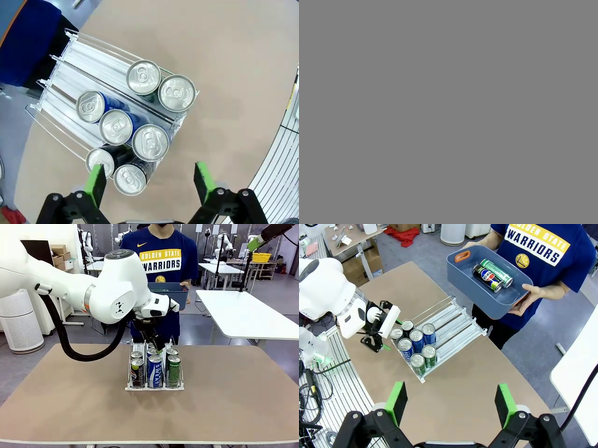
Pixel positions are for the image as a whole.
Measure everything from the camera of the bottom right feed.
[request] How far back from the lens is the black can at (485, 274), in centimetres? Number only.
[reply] 54.9
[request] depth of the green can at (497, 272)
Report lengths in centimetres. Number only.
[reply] 54.5
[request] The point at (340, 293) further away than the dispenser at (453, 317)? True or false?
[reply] false
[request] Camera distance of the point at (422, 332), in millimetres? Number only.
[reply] 628
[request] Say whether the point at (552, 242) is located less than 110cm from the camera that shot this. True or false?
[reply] true
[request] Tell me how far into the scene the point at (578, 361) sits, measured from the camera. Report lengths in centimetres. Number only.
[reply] 77.7
